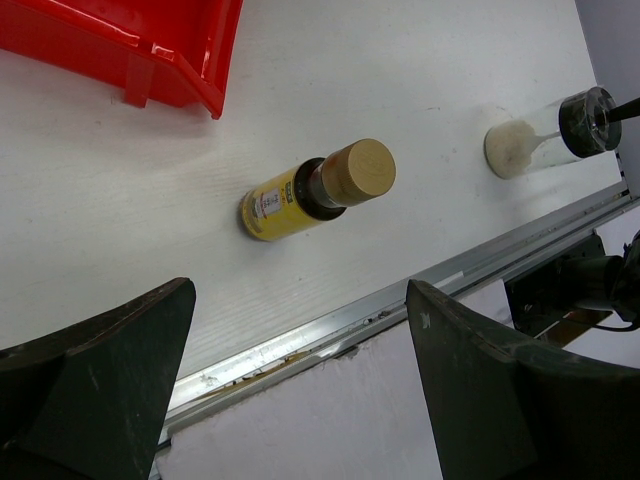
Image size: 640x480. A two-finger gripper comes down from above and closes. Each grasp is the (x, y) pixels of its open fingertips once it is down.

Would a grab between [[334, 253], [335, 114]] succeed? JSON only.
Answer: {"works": true}

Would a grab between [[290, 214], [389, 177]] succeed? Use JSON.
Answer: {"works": true}

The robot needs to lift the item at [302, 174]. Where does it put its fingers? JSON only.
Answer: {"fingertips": [[313, 139], [351, 228]]}

